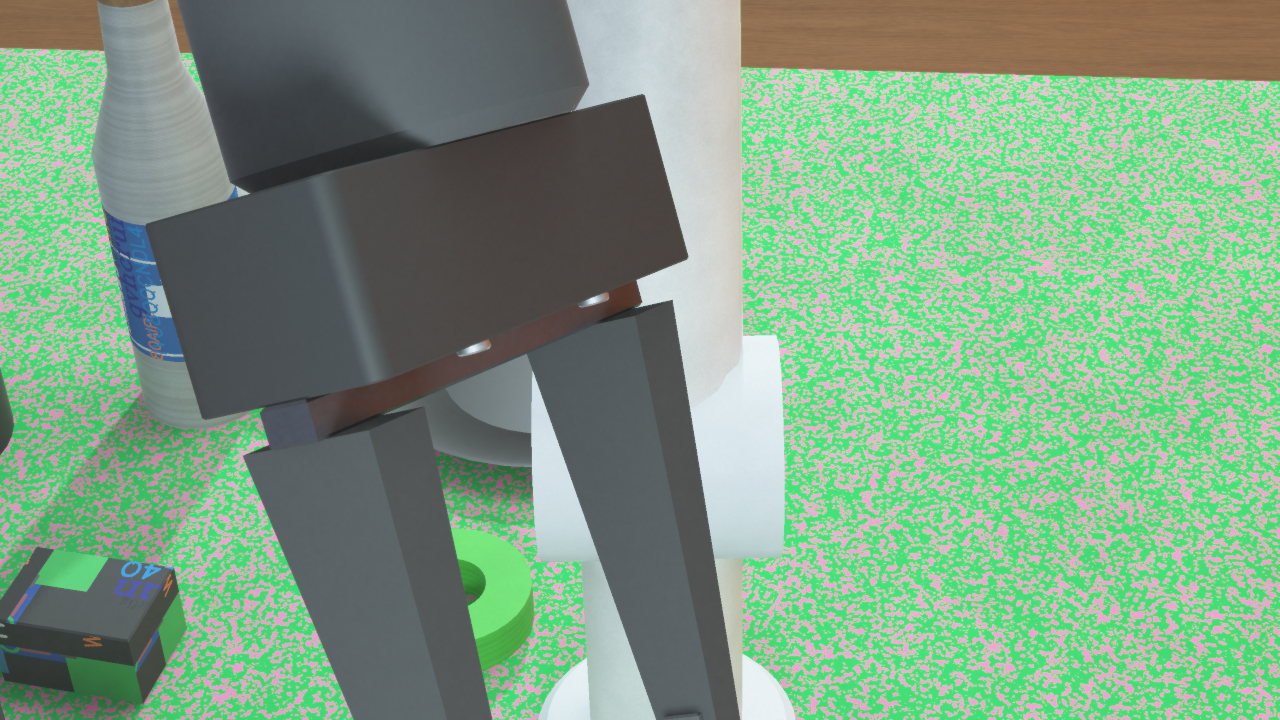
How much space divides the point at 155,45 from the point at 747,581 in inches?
13.36

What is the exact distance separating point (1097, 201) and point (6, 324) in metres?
0.57

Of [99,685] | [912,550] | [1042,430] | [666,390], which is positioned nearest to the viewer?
[666,390]

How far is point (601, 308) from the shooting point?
0.35 m

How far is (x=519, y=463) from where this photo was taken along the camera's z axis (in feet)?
3.10

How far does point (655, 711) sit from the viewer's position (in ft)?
1.17

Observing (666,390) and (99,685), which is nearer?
(666,390)

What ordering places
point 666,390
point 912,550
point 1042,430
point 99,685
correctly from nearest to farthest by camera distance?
point 666,390
point 99,685
point 912,550
point 1042,430

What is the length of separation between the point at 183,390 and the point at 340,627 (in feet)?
2.34

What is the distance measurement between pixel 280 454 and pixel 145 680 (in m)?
0.60

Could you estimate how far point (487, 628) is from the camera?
859mm

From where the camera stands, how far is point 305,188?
273mm

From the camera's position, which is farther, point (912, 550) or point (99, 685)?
point (912, 550)

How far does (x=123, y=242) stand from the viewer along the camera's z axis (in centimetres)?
94.1

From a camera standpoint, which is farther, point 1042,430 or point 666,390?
point 1042,430

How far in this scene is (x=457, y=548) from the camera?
2.946ft

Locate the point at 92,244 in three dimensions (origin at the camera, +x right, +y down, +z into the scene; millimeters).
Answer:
(-292, -62, 1127)

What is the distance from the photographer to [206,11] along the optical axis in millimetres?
297

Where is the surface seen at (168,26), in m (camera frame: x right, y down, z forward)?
(-0.200, -0.142, 0.899)

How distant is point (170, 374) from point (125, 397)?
51 millimetres

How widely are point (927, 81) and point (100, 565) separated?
593 millimetres

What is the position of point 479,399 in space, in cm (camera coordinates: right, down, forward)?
(-7.6, 1.9, 100.4)

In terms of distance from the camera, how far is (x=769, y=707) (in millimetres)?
798
